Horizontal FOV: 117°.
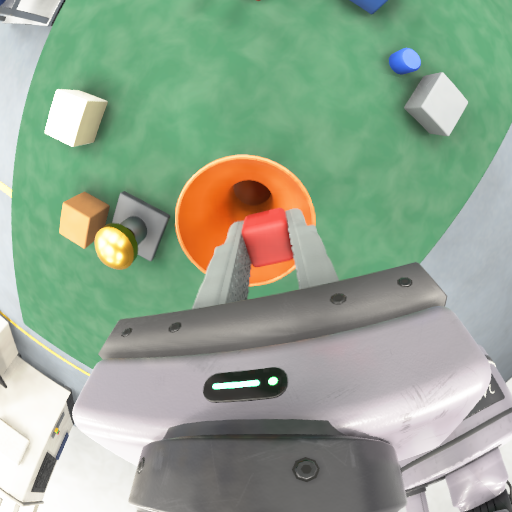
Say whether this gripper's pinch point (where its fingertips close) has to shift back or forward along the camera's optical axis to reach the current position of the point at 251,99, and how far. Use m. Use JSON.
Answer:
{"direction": "forward", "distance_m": 0.099}

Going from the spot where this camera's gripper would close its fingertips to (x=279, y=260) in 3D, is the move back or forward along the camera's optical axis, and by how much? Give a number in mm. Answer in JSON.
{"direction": "back", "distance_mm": 20}

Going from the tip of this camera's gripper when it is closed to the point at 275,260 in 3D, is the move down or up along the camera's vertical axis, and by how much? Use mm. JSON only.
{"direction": "down", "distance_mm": 22}

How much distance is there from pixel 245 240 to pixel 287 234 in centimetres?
2.7

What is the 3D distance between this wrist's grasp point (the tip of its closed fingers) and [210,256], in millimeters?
82

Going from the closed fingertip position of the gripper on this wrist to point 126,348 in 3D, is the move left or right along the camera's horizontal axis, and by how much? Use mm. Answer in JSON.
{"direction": "left", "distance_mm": 51}

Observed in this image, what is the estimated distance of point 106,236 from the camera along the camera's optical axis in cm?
28.5

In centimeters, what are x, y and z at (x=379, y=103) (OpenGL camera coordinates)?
(16.9, 20.9, -27.2)

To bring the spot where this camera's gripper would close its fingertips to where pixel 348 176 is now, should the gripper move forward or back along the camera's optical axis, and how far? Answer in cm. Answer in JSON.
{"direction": "forward", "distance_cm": 14.3}

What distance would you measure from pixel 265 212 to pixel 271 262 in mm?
35

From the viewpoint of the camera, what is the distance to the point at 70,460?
2739mm

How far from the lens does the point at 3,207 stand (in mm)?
1156

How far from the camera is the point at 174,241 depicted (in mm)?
389

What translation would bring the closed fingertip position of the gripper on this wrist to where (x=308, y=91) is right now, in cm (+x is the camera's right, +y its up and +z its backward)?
(5.9, 19.5, -9.0)

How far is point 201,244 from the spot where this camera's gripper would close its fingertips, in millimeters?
84

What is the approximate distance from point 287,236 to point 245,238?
0.03 m

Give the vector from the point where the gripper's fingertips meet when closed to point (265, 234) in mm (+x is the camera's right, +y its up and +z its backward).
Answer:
(-3, -6, 29)

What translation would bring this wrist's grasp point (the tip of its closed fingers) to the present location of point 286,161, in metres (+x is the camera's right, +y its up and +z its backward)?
(0.032, 0.109, -0.138)

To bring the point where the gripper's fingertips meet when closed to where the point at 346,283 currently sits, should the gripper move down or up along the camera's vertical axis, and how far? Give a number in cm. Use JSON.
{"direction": "down", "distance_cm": 2.7}

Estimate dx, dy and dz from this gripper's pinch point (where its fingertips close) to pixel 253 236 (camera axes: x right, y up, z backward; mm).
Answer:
(-11, -7, 28)
